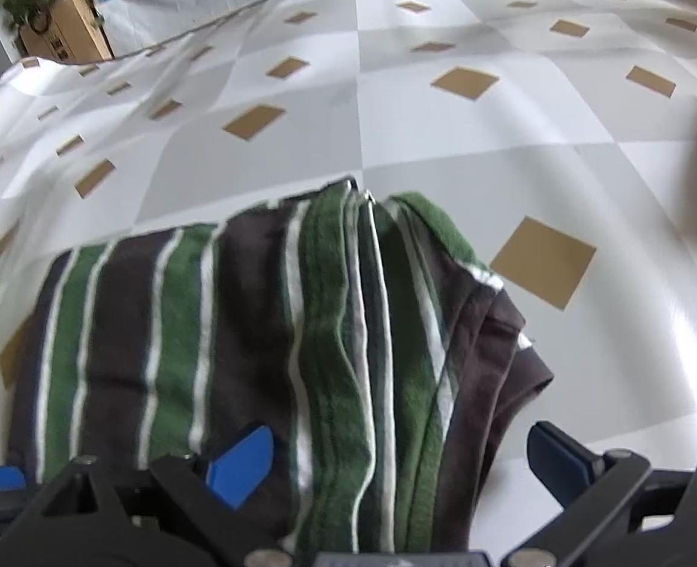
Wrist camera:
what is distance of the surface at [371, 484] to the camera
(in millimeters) Roughly 139 mm from the viewpoint.
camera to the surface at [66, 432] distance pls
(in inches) Looks like 7.4 in.
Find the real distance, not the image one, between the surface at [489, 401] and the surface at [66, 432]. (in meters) That's roughly 0.204 m.
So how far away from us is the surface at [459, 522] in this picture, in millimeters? The surface at [459, 522] sits about 131 mm away.
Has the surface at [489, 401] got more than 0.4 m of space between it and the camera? No
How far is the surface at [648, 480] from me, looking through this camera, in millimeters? Somewhere near 68 mm.
